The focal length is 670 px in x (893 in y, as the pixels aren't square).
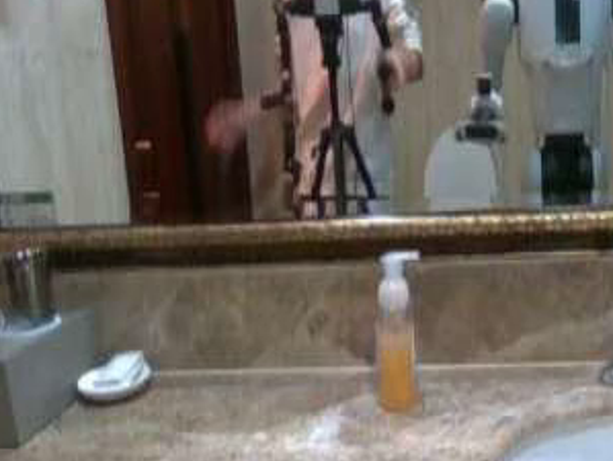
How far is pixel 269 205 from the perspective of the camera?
6.625ft

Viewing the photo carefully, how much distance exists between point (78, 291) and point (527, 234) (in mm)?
651

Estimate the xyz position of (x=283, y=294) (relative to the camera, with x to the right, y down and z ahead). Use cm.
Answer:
(-3.2, 7.1, 97.8)

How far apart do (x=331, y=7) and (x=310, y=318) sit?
1.04m

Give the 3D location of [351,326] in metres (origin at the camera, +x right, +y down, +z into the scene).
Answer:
(0.063, 0.105, 0.960)

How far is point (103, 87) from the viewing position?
1518 millimetres

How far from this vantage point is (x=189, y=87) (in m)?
2.15

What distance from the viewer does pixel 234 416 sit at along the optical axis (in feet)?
2.84

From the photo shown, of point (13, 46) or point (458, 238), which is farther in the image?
point (13, 46)

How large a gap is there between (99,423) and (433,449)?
43.4 centimetres

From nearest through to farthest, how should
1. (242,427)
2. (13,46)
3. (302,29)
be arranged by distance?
(242,427) < (13,46) < (302,29)

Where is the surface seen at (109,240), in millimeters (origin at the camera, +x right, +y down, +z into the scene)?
(-278, 15, 1023)

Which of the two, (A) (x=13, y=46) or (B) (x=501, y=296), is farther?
(A) (x=13, y=46)

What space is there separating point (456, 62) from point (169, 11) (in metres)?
1.32

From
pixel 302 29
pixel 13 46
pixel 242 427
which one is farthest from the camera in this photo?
pixel 302 29

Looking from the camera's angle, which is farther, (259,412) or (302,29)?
(302,29)

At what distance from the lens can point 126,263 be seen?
1.02 meters

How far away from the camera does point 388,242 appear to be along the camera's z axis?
943 mm

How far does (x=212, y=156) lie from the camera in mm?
2170

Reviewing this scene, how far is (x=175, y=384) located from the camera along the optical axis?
3.205 ft

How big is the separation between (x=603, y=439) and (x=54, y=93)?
3.599ft

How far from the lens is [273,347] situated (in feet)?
3.24

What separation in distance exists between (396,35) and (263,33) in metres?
0.46
